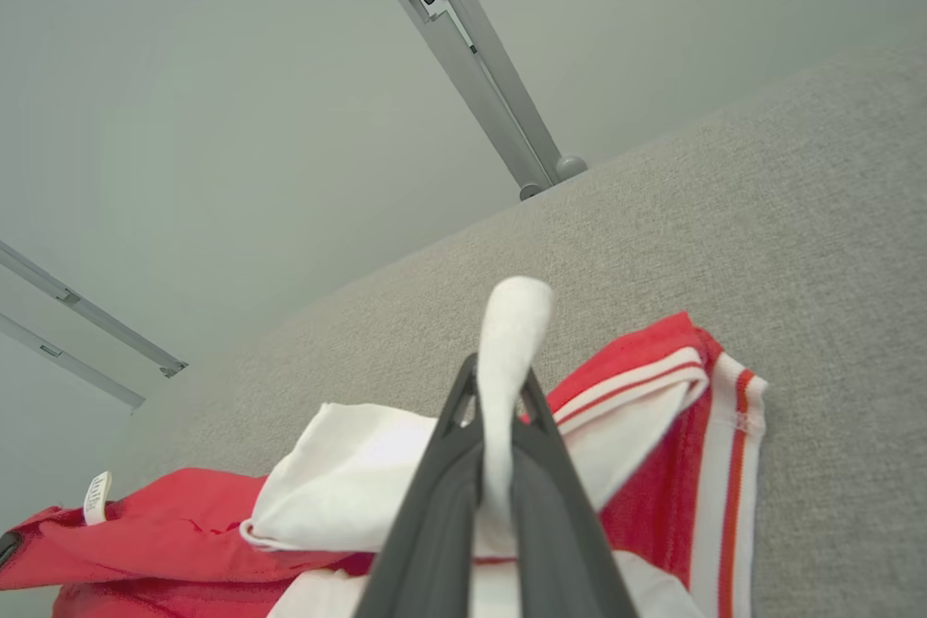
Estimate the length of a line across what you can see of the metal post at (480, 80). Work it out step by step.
Actual size ≈ 7.1 cm
Edge pixels: (460, 93), (510, 62)
Size in pixels = √((510 − 460)² + (93 − 62)²) = 59 px
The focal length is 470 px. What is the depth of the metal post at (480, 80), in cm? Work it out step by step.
Depth = focal length × actual size ÷ size in pixels = 470 × 7.1 ÷ 59 = 56.6 cm
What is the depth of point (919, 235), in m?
0.160
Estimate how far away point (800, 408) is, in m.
0.146
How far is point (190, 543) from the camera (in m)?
0.231
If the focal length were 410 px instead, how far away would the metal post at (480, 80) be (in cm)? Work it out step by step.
Depth = focal length × actual size ÷ size in pixels = 410 × 7.1 ÷ 59 = 49.3 cm
